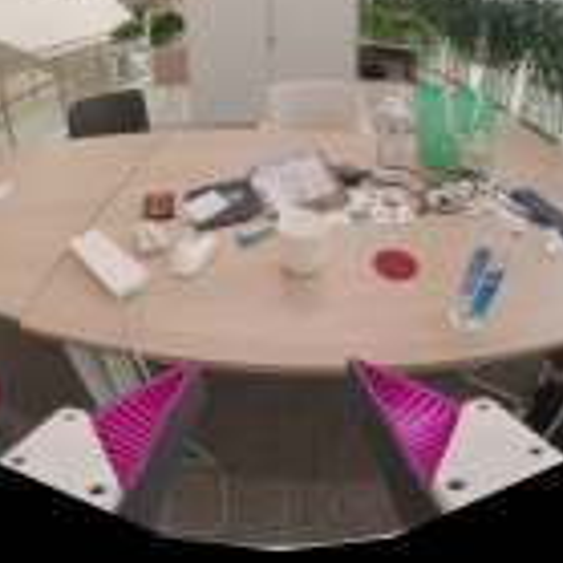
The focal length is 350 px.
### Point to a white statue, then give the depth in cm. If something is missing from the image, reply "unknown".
unknown

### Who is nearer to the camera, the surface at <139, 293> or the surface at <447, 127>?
The surface at <139, 293>.

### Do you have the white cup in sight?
Yep.

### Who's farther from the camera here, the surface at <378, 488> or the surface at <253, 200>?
The surface at <378, 488>.

